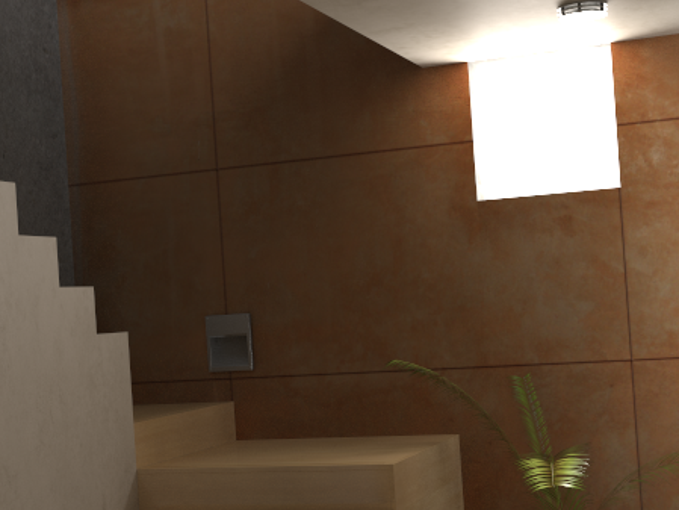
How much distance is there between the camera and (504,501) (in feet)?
18.9

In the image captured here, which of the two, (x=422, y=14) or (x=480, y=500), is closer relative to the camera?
(x=422, y=14)

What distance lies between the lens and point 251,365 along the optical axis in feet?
20.1

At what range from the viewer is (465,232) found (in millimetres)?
5833

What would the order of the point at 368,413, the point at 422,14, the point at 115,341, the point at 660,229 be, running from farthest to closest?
the point at 368,413, the point at 660,229, the point at 115,341, the point at 422,14

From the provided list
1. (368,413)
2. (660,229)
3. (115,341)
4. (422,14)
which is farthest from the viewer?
(368,413)

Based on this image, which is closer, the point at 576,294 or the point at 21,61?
the point at 576,294

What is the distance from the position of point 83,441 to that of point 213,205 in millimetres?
1683

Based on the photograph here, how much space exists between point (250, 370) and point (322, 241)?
68cm

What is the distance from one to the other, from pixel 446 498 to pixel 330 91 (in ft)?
6.13

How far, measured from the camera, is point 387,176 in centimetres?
595

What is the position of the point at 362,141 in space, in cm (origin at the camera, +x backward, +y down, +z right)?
(-599, -50, 10)

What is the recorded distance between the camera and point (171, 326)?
6277 millimetres

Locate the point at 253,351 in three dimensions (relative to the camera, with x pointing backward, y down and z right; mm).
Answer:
(-6139, 445, -397)

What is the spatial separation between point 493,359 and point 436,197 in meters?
0.74

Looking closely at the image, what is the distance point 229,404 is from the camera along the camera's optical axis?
20.1 feet

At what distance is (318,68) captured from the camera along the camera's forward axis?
6.06 metres

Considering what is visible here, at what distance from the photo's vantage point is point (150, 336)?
248 inches

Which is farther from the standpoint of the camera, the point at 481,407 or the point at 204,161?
the point at 204,161

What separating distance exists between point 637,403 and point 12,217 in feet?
8.78

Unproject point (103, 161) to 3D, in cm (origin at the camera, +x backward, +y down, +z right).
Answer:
(-640, -45, -113)

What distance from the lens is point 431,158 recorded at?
589 cm

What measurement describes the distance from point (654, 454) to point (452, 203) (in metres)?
1.34
